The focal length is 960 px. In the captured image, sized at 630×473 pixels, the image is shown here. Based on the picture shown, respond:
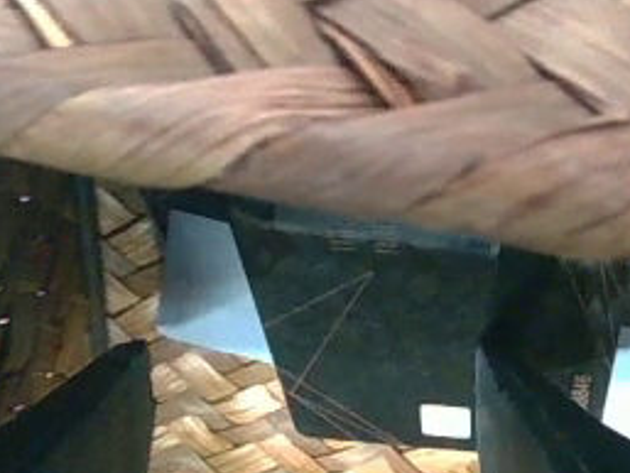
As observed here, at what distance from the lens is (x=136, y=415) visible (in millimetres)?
137

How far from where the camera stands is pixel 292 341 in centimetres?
15.1

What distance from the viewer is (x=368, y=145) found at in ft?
0.18

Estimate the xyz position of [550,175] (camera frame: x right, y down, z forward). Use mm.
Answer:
(14, -4, 55)

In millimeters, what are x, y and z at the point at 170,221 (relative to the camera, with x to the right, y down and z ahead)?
(-21, -2, 140)

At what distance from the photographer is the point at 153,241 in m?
0.15

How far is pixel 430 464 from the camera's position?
0.581 ft

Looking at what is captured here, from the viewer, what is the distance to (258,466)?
7.53 inches

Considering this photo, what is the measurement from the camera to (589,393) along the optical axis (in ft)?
0.48

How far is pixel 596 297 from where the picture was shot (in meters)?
0.14

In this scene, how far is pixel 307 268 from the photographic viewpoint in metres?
0.14

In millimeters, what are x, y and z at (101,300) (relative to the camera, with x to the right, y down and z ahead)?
(-36, 11, 164)
